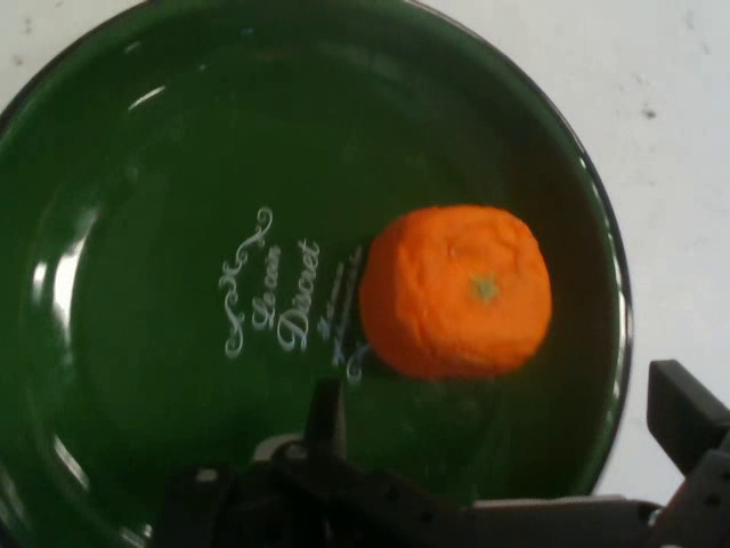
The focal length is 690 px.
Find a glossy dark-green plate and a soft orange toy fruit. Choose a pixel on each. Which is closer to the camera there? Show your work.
Glossy dark-green plate: at (148, 298), depth ~ 24.2 cm
Soft orange toy fruit: at (456, 291), depth ~ 21.2 cm
Compare the depths: 21.2 < 24.2
Answer: soft orange toy fruit
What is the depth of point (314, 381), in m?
0.25
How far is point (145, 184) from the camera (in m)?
0.25
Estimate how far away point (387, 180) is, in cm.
26.3
